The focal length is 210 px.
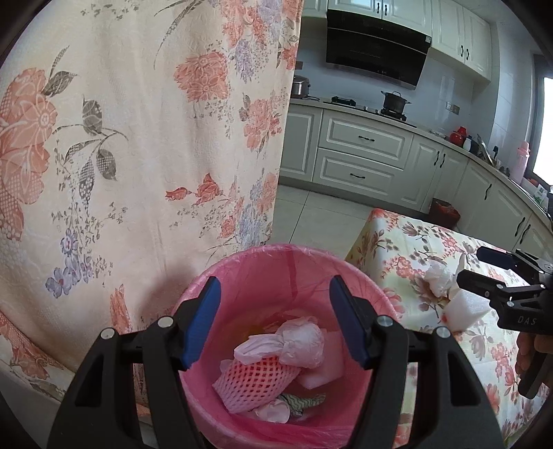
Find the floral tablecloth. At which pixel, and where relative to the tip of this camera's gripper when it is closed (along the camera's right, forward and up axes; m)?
(397,249), offset (0.259, 0.265, -0.011)

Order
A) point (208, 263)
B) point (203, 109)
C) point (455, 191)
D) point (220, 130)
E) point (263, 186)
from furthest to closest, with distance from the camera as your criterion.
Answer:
1. point (455, 191)
2. point (263, 186)
3. point (208, 263)
4. point (220, 130)
5. point (203, 109)

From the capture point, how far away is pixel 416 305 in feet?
0.935

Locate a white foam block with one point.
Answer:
(465, 311)

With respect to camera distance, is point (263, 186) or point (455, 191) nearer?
point (263, 186)

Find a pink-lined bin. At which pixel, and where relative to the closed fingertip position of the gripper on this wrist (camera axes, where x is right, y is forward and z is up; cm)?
(277, 266), offset (0.3, 15.2, -1.7)

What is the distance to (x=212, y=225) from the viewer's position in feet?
1.066

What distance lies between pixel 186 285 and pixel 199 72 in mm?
295

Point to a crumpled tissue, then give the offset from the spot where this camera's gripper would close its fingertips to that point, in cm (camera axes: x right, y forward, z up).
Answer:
(439,282), offset (28.8, 15.3, -6.1)

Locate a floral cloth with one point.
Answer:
(138,138)

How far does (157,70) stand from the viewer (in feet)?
0.463

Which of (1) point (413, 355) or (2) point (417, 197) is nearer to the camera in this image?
(1) point (413, 355)

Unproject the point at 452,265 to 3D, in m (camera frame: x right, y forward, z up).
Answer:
(0.408, 0.360, -0.088)

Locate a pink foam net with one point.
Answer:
[256, 380]

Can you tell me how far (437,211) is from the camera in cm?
135.3

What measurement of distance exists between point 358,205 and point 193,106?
1747 millimetres

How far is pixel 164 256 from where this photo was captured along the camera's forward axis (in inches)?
9.55

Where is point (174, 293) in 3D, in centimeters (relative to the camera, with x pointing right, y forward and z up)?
(-14.6, 27.5, -9.5)

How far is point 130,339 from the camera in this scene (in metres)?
0.065

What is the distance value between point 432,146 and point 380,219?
139.8 centimetres

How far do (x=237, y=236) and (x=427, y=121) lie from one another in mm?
2213

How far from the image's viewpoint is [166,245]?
0.793ft

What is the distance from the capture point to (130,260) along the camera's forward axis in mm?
185
